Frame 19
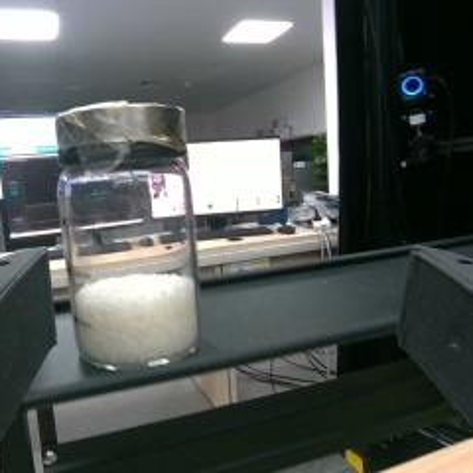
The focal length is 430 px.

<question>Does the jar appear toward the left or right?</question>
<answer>left</answer>
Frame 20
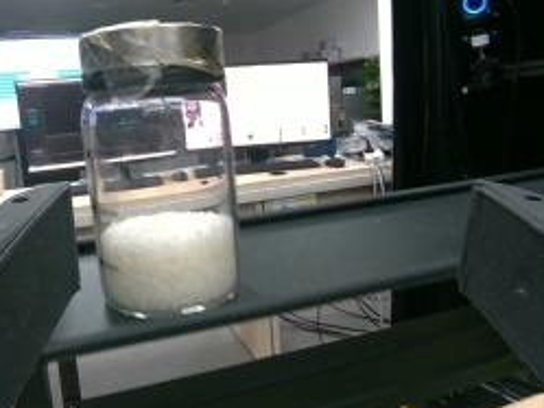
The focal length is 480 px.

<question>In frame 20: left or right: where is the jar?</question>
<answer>left</answer>
